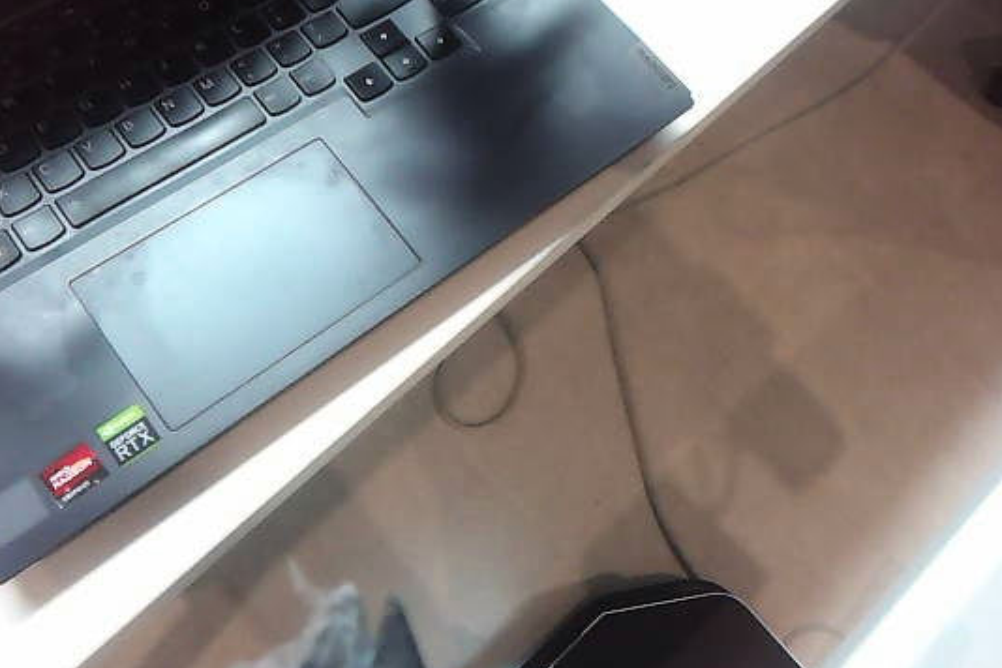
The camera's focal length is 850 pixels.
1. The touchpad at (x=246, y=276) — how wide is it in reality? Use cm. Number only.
7.4
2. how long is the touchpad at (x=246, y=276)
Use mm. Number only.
117
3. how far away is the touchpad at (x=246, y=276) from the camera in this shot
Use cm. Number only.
35.0
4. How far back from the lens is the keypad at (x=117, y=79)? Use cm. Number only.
37.9
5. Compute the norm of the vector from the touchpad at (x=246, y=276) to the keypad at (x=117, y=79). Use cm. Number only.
11.2
